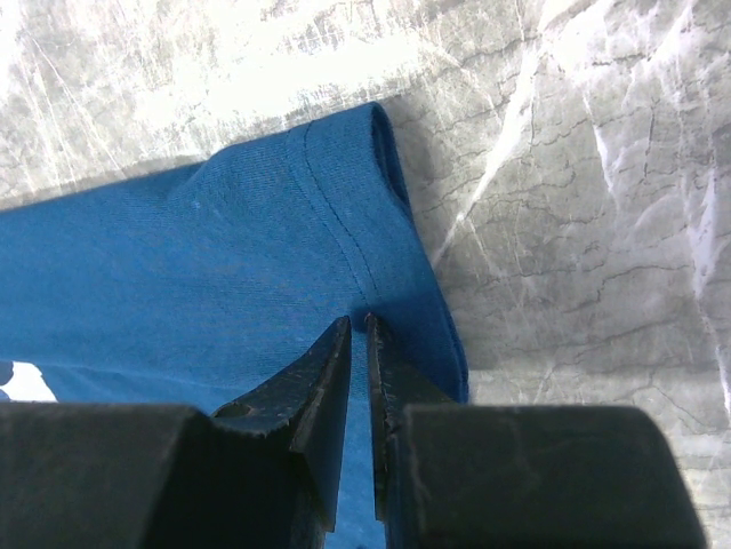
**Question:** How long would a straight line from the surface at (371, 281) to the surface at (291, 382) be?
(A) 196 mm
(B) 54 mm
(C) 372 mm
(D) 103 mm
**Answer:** B

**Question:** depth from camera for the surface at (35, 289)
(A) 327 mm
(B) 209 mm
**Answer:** B

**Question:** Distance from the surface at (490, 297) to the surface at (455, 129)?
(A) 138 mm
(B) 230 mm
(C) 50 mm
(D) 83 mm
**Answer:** C

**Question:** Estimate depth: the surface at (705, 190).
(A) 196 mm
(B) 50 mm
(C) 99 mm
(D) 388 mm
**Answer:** C

